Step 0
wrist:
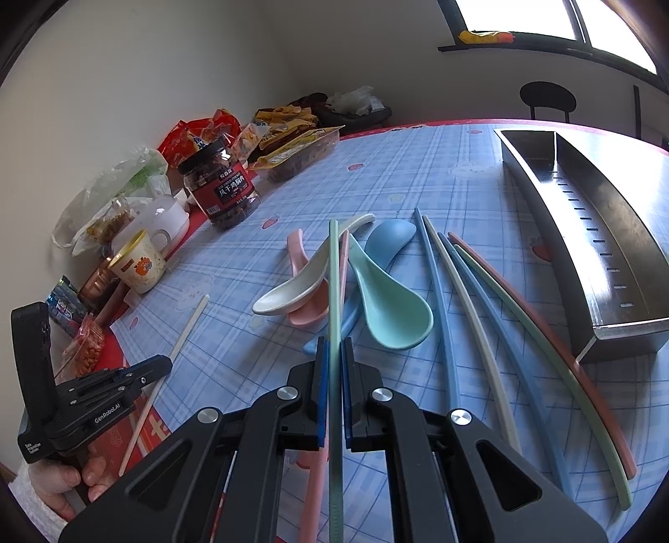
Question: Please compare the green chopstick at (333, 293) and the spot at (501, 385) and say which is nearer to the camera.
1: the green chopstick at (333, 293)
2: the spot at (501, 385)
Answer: 2

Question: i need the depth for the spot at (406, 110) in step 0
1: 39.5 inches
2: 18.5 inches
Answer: 1

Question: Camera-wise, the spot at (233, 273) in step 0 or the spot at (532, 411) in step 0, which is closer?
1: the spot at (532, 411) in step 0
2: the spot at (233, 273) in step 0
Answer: 1

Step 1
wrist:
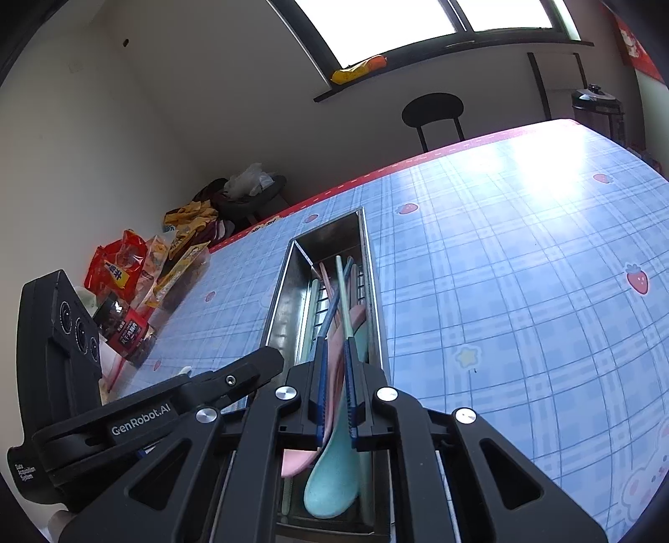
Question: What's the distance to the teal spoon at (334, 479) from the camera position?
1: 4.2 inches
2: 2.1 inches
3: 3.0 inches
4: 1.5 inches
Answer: 1

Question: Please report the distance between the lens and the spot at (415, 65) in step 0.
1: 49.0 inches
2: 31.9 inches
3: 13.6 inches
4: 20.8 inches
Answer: 2

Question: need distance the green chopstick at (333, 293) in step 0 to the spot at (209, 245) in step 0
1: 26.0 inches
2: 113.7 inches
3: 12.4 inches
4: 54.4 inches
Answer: 3

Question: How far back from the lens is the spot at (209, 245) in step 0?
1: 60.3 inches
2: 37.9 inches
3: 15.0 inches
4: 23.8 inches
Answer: 3

